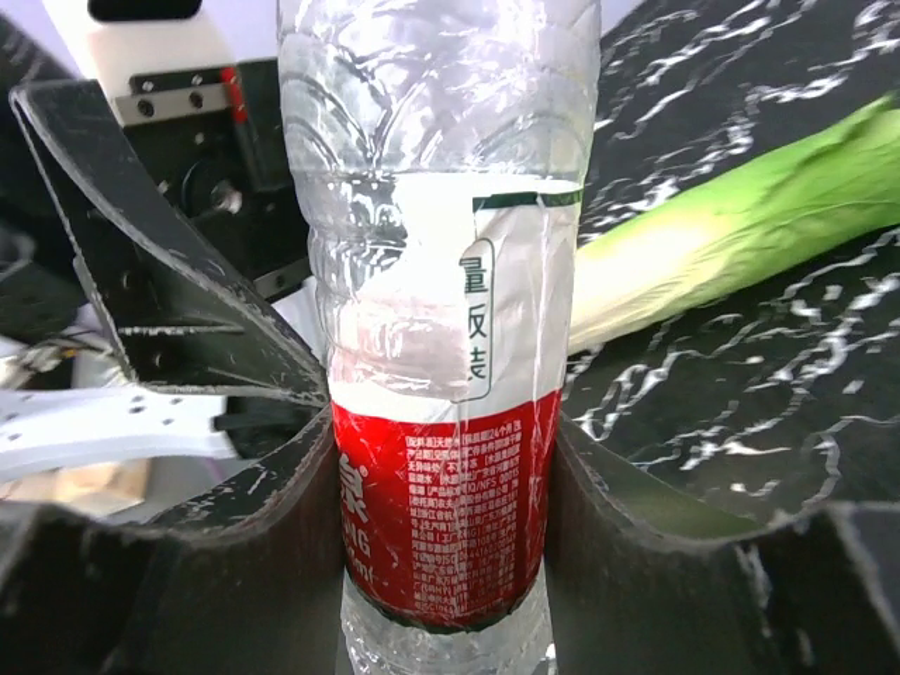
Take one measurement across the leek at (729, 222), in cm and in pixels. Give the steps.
Real size ≈ 7.6 cm
Endpoints: (710, 181), (758, 281)
Size in the image = √((758 − 710)² + (281 − 181)²) = 111 px
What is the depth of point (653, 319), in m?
0.40
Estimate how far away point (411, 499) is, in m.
0.10
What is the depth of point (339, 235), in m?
0.09
